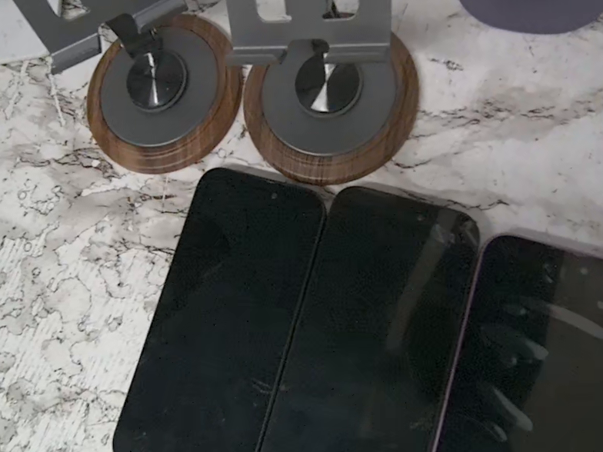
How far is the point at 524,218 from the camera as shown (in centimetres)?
25.1

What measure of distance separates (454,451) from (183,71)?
0.738 ft

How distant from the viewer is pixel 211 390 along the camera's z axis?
0.243 meters

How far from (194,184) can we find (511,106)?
0.554 ft

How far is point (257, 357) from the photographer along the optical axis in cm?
24.4

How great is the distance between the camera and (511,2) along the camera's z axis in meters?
0.281

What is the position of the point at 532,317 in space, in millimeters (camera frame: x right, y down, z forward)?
(99, 37, 229)

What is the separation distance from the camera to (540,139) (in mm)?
260

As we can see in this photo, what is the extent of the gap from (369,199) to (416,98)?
58mm

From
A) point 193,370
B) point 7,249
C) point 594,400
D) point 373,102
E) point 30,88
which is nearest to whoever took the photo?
point 594,400

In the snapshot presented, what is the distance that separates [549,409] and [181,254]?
180mm

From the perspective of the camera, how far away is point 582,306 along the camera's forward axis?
0.227 m

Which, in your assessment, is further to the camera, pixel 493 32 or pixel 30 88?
pixel 30 88

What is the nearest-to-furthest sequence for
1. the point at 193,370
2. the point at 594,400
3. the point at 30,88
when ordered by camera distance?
1. the point at 594,400
2. the point at 193,370
3. the point at 30,88

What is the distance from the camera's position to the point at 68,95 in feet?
1.020

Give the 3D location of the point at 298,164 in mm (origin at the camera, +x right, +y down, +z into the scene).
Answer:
(-3, -30, 269)

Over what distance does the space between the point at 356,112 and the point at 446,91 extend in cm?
4.9

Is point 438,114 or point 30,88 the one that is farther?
point 30,88

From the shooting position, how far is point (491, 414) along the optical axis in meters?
0.222

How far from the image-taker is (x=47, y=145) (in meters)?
0.304

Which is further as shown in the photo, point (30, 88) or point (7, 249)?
point (30, 88)

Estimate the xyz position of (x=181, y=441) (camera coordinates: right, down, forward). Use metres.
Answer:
(-0.057, 0.095, 0.239)

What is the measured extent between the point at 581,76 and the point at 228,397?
0.227 meters
